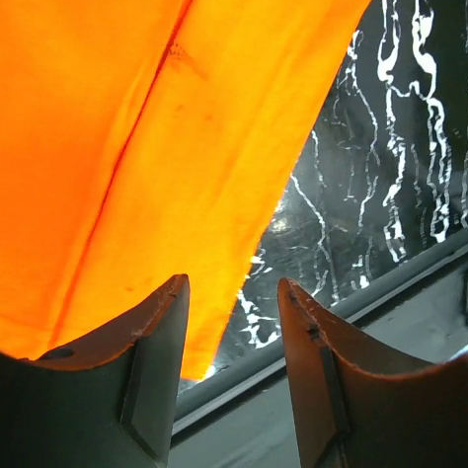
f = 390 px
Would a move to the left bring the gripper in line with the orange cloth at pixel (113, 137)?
yes

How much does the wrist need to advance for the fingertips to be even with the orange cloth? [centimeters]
9.3 cm

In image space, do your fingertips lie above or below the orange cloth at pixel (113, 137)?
below

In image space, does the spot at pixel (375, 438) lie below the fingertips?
yes

